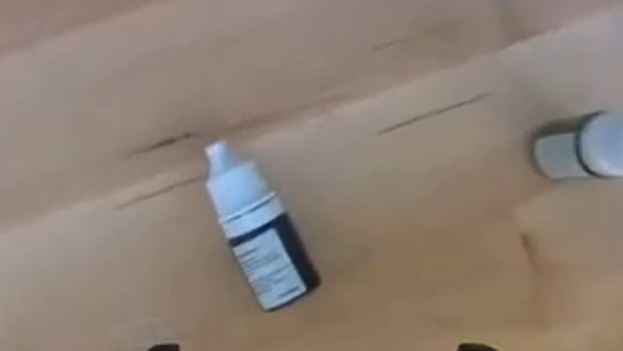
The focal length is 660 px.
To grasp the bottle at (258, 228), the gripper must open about 2 cm.
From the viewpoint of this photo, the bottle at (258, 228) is 18 cm away.
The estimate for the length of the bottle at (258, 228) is 5 cm.
